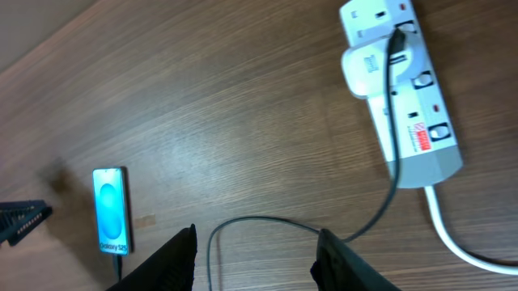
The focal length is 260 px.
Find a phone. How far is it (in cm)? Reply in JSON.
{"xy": [110, 191], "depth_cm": 43.0}
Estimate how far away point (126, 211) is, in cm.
42.6
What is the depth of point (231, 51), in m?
0.352
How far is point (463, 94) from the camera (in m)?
0.262
